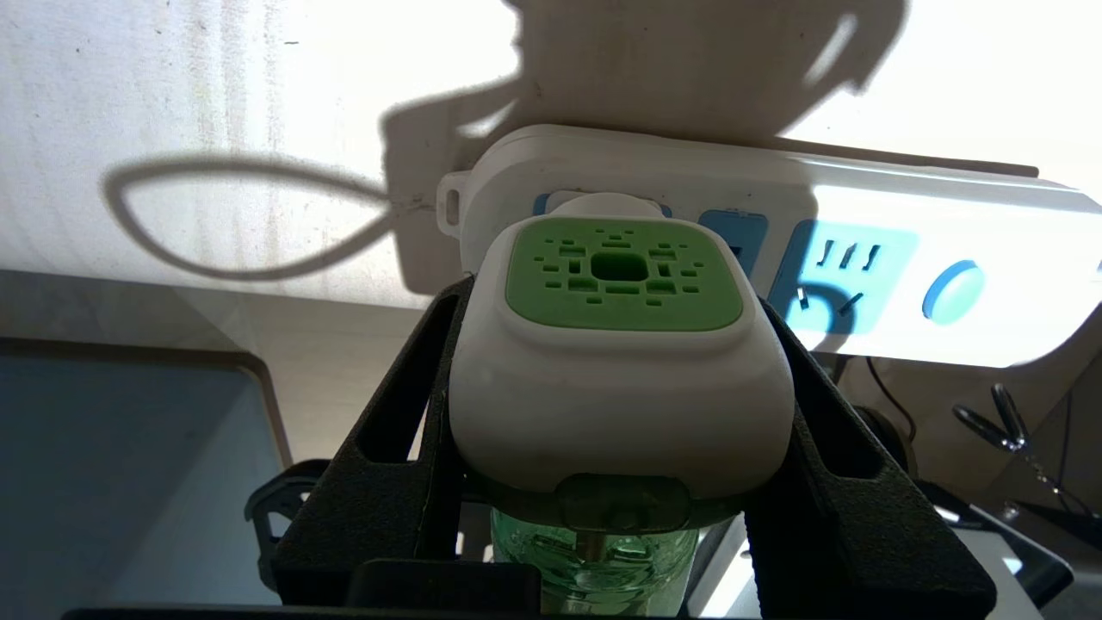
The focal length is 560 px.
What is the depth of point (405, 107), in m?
0.159
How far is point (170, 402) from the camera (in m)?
1.167
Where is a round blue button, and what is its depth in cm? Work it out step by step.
Position in the image: (954, 291)
Opposite edges: (931, 320), (976, 265)
Apparent size = sqrt((976 - 931)^2 + (320 - 265)^2) = 71 px
True size: about 1.9 cm
Depth = focal length * true size / apparent size = 560 * 1.9 / 71 = 15.0 cm
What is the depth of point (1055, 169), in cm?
16.2
